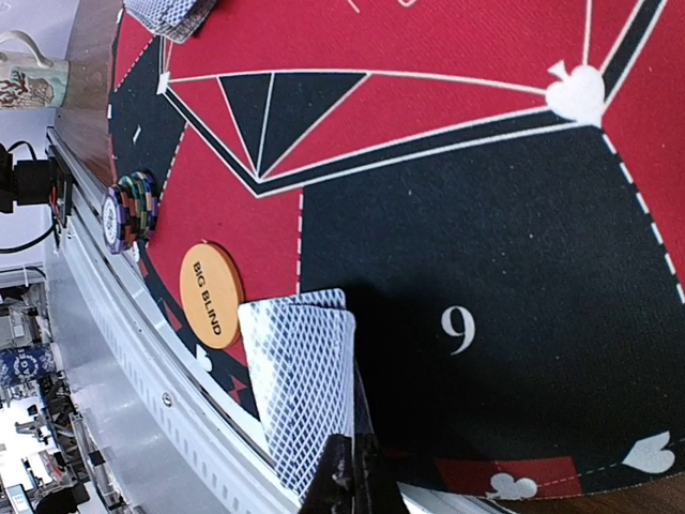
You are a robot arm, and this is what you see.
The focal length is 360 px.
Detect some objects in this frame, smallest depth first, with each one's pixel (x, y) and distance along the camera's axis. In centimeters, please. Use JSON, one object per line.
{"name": "red black poker mat", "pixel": [493, 192], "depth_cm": 8.3}
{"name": "orange big blind button", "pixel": [212, 291], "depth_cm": 15.2}
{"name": "poker chip stack", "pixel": [130, 209], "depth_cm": 17.6}

